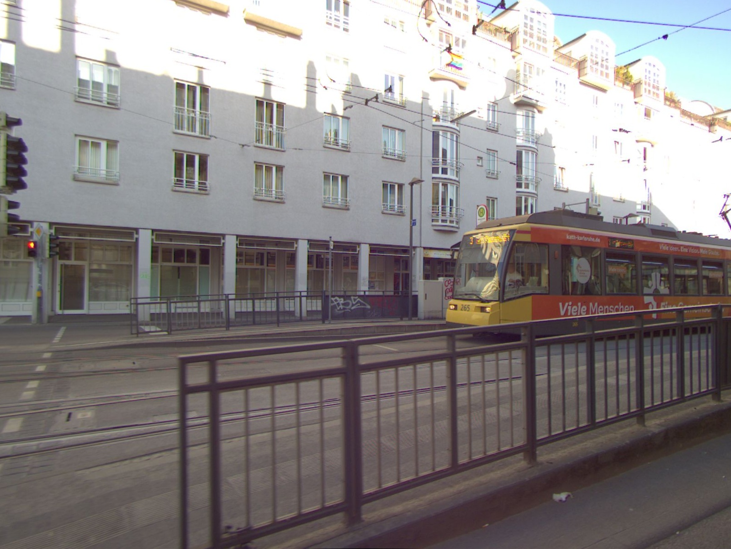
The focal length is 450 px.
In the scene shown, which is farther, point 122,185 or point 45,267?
point 122,185

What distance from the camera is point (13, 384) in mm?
7209

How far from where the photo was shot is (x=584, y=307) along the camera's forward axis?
12.0 metres

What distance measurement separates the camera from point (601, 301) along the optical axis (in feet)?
40.5

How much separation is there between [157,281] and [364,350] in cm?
1337

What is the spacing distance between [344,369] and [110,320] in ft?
50.5

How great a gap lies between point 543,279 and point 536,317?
1030 mm

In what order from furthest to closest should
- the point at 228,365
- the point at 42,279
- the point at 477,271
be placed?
the point at 42,279 → the point at 477,271 → the point at 228,365

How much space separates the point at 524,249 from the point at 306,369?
6.30m

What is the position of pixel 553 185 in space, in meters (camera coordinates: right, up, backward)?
(12.57, 5.68, -30.03)

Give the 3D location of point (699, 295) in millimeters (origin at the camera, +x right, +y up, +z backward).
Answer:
(11212, -676, -15067)

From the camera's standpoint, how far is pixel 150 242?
17.7 meters

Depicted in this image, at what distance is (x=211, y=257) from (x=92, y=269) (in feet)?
16.2

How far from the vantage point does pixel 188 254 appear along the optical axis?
21.2 metres

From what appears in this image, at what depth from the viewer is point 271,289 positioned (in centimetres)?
2327

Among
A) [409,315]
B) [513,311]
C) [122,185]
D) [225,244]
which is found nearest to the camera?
[513,311]

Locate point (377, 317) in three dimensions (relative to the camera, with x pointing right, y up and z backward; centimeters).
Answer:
(40, -133, -1450)

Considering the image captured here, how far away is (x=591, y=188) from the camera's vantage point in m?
32.4

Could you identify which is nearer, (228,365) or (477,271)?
(228,365)

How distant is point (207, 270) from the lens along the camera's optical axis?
21600 mm

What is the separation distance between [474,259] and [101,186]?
1397 centimetres

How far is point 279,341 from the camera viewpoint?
11.0 metres

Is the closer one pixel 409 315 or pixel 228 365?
pixel 228 365
